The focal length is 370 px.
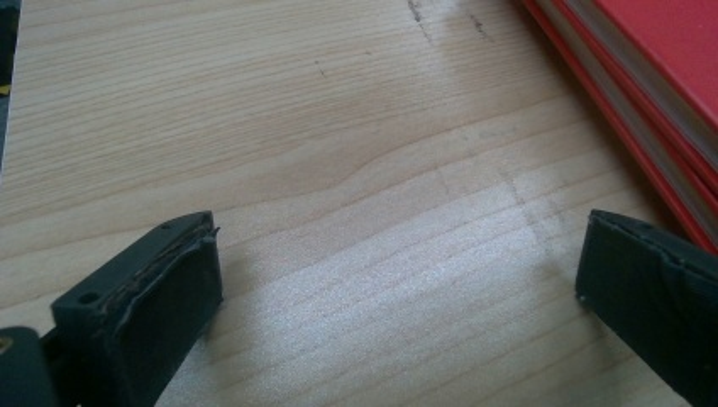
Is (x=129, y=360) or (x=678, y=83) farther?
(x=678, y=83)

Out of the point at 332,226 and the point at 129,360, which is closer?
the point at 129,360

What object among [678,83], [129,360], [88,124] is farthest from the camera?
[88,124]

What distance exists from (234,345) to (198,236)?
0.03 meters

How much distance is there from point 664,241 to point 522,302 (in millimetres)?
36

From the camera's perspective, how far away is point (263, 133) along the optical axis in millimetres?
120

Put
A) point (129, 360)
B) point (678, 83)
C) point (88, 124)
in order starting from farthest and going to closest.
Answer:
point (88, 124) → point (678, 83) → point (129, 360)

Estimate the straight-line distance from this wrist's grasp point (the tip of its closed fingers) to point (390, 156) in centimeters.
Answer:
2.2

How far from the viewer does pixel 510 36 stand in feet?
0.45

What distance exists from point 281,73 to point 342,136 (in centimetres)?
3.5

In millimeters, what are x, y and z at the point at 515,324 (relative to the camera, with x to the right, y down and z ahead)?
(40, 31, 93)

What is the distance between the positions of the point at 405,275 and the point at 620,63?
8.2 cm

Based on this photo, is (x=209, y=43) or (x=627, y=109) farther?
(x=209, y=43)

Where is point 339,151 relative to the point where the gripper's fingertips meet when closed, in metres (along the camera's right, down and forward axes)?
(-0.016, -0.024, 0.003)

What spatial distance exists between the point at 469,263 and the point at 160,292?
74mm

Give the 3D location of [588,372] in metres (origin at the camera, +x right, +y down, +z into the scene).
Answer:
(0.055, 0.041, 0.088)

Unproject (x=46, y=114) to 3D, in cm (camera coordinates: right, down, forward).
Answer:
(-10.7, -3.0, 12.4)

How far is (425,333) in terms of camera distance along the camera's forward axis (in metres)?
0.09

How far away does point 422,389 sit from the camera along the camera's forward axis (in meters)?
0.09

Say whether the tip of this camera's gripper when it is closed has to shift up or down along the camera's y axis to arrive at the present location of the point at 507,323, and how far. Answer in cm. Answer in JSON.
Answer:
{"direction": "down", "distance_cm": 2.3}

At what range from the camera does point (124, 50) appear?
5.40 inches

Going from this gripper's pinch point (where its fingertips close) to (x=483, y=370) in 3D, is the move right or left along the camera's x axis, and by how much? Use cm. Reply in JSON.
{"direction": "right", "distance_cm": 2.0}

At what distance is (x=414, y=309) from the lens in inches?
3.73

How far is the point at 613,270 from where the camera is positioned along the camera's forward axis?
0.07m

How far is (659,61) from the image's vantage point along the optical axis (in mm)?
88

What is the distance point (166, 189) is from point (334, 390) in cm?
7.6

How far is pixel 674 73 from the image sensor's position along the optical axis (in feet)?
0.28
